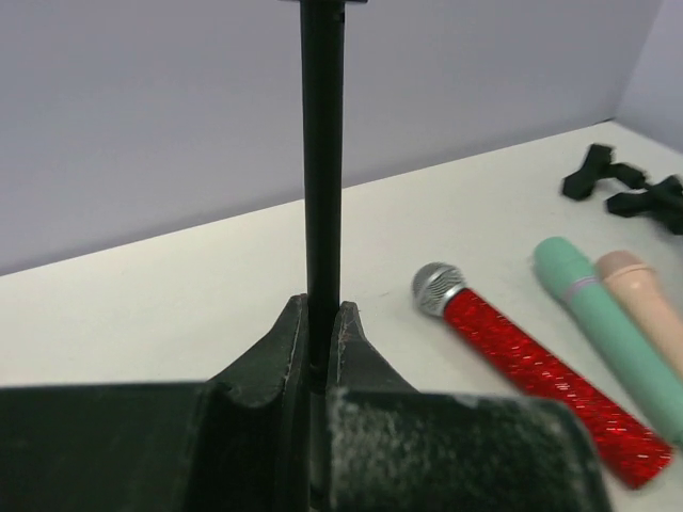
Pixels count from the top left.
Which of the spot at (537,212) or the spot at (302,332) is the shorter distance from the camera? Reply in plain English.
The spot at (302,332) is nearer the lens.
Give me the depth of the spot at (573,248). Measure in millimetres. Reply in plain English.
Around 414 mm.
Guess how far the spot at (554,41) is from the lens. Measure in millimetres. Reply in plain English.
It's about 587 mm away.
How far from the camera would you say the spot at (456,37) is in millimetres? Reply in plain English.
Looks like 527 mm.
